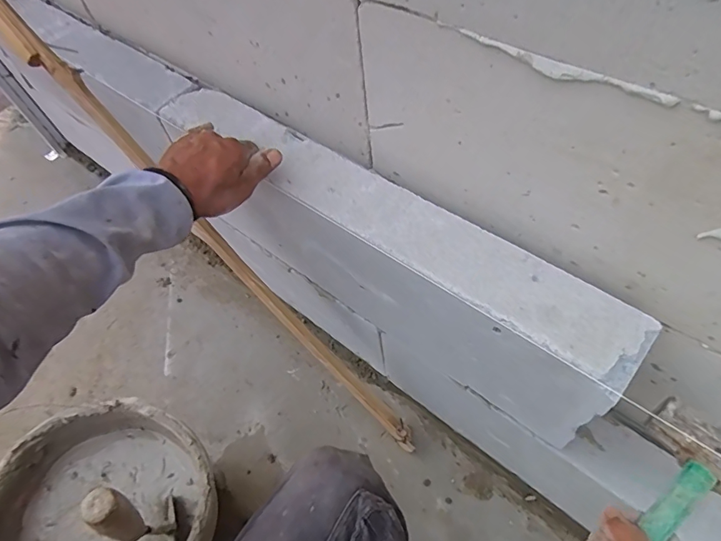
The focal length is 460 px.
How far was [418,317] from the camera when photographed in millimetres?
505

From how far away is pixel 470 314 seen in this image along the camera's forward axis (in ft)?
1.347

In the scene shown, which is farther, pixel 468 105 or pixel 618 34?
pixel 468 105

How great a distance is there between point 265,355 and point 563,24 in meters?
0.712

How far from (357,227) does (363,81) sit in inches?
5.54

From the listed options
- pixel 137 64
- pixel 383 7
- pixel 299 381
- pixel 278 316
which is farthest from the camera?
pixel 299 381

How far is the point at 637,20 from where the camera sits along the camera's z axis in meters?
0.255

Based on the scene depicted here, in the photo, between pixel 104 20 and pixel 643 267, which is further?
pixel 104 20

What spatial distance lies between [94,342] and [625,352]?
0.916m

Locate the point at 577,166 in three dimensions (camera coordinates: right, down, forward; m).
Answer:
(0.166, -0.080, 0.350)

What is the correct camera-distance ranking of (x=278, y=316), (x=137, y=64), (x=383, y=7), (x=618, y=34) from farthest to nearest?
(x=137, y=64), (x=278, y=316), (x=383, y=7), (x=618, y=34)

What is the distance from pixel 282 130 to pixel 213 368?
0.498 metres

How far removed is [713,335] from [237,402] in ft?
2.280

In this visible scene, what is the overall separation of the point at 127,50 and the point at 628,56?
0.658m

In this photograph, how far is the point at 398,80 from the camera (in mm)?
410

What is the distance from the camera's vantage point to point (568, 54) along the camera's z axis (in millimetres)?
295

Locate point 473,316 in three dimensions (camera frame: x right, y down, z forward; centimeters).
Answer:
(10.1, 4.1, 41.1)

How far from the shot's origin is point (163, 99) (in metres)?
0.597

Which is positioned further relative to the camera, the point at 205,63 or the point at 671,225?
the point at 205,63

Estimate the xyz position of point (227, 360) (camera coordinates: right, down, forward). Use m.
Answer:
(-0.249, 0.169, 0.856)

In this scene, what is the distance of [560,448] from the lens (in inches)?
19.35

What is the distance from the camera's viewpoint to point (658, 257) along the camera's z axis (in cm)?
36.0

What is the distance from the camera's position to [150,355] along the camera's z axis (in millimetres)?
885
